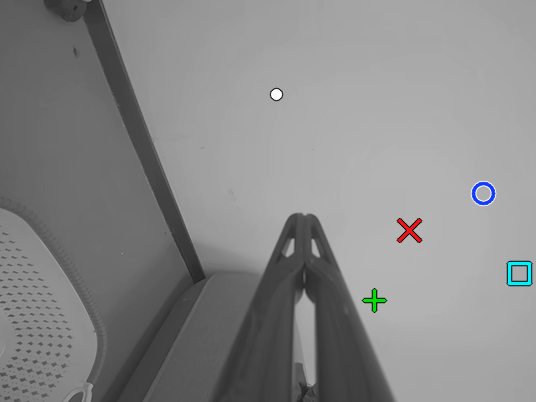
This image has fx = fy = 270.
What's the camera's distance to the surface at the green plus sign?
720 mm
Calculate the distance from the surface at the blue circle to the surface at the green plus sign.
387 mm
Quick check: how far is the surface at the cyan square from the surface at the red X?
292 mm
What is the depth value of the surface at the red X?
629 mm
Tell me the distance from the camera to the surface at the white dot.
555 mm
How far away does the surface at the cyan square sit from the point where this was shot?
579 mm
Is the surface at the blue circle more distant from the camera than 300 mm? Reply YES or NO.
YES
